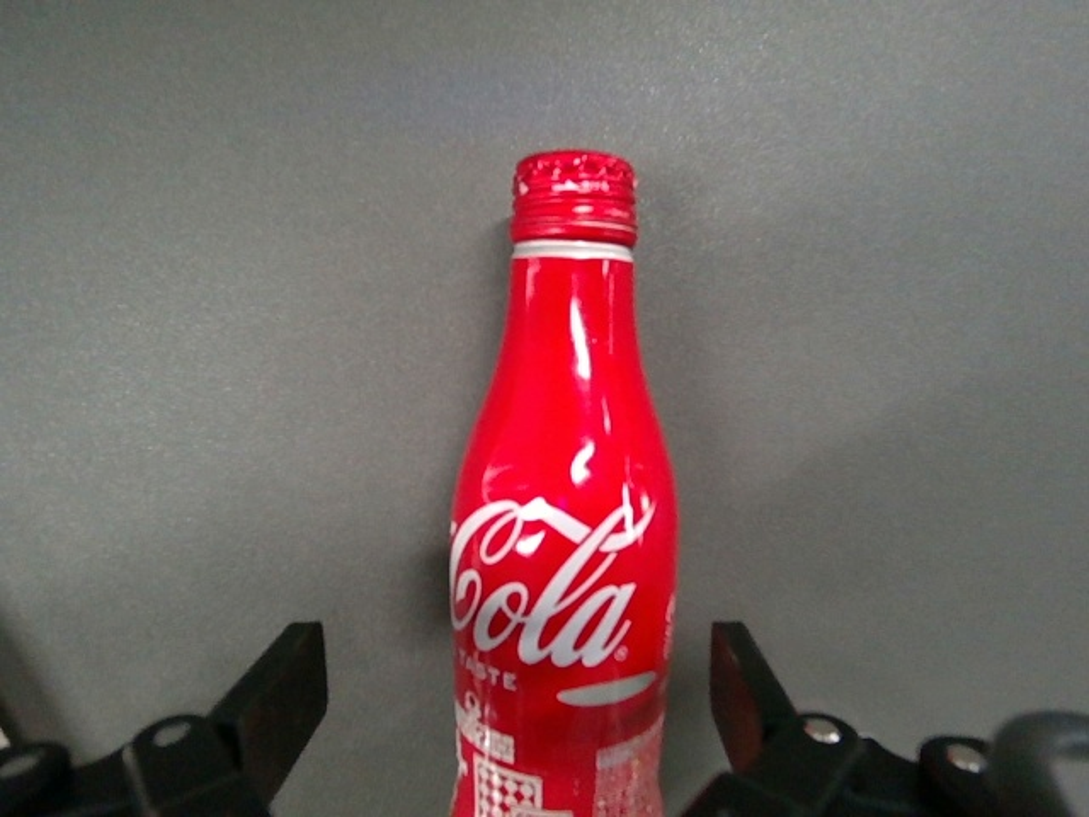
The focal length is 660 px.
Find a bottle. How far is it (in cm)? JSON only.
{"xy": [565, 506], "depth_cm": 12.7}
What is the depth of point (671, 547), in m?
0.140
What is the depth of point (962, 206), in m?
0.174
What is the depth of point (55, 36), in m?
0.160
